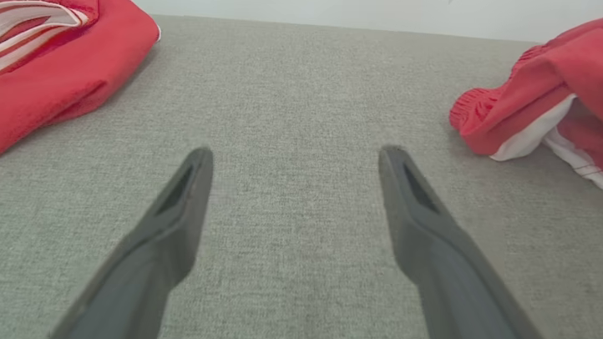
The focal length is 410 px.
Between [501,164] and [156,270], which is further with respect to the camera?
[501,164]

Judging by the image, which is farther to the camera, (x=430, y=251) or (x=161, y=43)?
(x=161, y=43)

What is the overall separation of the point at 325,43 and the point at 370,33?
6.6cm

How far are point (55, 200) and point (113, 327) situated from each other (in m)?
0.18

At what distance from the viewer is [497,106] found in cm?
23.1

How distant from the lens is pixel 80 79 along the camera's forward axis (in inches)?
10.13

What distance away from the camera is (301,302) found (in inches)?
7.33

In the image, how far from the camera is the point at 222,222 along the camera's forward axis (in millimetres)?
211

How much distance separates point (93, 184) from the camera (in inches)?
8.80

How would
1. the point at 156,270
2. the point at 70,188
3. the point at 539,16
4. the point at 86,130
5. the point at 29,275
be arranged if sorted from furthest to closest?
the point at 539,16 → the point at 86,130 → the point at 70,188 → the point at 29,275 → the point at 156,270

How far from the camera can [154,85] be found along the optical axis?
0.30 meters

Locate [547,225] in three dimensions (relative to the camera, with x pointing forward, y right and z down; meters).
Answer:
(0.228, 0.137, 0.031)

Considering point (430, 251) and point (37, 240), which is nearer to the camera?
point (430, 251)

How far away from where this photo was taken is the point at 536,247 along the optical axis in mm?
217

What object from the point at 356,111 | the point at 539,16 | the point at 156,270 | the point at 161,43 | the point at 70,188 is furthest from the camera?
the point at 539,16

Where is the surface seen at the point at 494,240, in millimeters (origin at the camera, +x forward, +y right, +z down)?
(218, 102, 38)

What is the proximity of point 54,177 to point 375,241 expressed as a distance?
181mm

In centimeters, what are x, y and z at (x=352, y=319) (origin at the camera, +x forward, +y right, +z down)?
(18.3, 2.2, 6.6)

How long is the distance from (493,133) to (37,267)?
9.92 inches

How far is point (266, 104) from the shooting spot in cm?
29.3

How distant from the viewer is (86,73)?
0.866 feet

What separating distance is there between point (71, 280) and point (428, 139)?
8.77 inches

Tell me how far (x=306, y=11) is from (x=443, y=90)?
354 mm
